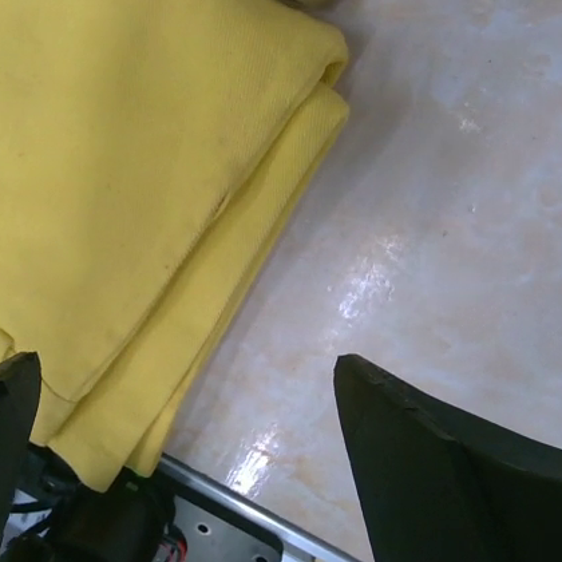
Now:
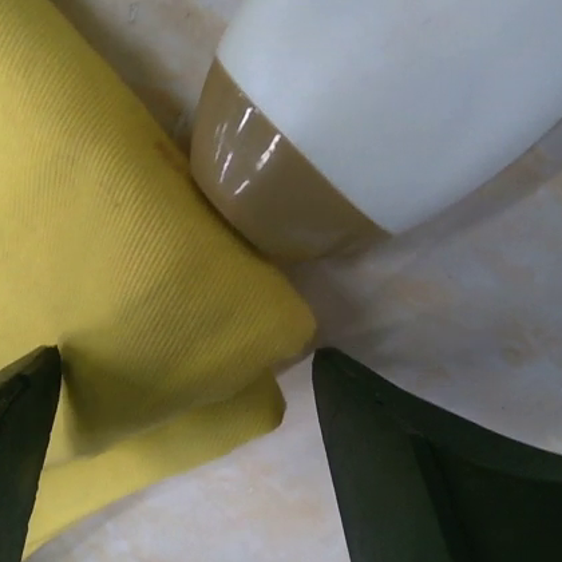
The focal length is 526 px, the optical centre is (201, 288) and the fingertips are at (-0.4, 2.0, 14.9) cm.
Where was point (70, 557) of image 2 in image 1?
[220, 402]
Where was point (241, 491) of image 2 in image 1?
[338, 242]
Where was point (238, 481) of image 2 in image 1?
[333, 234]
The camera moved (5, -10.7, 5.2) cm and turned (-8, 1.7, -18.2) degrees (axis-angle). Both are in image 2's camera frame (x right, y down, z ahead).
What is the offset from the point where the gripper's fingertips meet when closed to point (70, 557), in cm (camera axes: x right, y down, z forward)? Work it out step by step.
Same point in image 1: (220, 402)
Lens distortion: small
With the camera's turn undone = (220, 402) rotated by (8, -1.7, 18.2) degrees = (180, 326)
Disparity in y = 326 − 557 = -231 px
Pixels from centre = 326 − 288 = 38 px
Depth = (focal length × move down − pixels from centre × move ahead) / disparity = (526 × (-10.7) − 38 × 5.2) / (-231) = (-5628.2 − 197.6) / (-231) = -5825.8 / (-231) = 25.2 cm
Right of the camera ≈ -6.4 cm
Down from the camera ≈ 13.0 cm
From the fingertips = (right, down, depth) − fingertips = (-6.4, 13.0, 25.2) − (-0.4, 2.0, 14.9) = (-6.0, 11.0, 10.3) cm
Would the fingertips close on that exact spot? no
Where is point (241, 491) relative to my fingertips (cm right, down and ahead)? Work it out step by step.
Same point in image 1: (338, 242)
Lens distortion: small
With the camera's turn undone = (338, 242) rotated by (8, -1.7, 18.2) degrees = (343, 212)
Disparity in y = 212 − 491 = -279 px
Pixels from centre = 212 − 288 = -76 px
Depth = (focal length × move down − pixels from centre × move ahead) / disparity = (526 × (-10.7) − (-76) × 5.2) / (-279) = (-5628.2 − (-395.2)) / (-279) = -5233 / (-279) = 18.8 cm
Right of the camera = (x − centre x) × depth / focal length = (241 − 201) × 18.8 / 526 = 1.4 cm
Down from the camera = (y − centre y) × depth / focal length = (491 − 288) × 18.8 / 526 = 7.3 cm
From the fingertips = (right, down, depth) − fingertips = (1.4, 7.3, 18.8) − (-0.4, 2.0, 14.9) = (1.8, 5.3, 3.9) cm
Would the fingertips close on that exact spot? no
